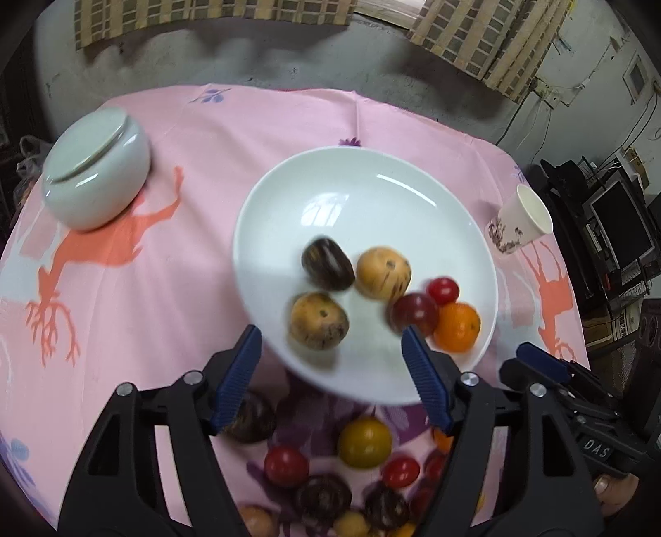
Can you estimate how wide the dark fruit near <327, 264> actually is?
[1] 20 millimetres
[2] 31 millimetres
2

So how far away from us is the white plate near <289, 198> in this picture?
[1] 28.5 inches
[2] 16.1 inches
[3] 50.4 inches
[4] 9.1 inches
4

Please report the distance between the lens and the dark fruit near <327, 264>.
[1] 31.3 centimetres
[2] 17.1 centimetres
2

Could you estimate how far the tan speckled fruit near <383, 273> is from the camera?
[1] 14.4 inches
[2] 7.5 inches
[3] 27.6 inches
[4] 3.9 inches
2

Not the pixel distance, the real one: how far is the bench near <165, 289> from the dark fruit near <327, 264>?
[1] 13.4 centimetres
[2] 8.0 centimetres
1

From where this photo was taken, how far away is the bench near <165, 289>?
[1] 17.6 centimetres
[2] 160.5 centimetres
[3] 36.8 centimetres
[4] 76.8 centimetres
1

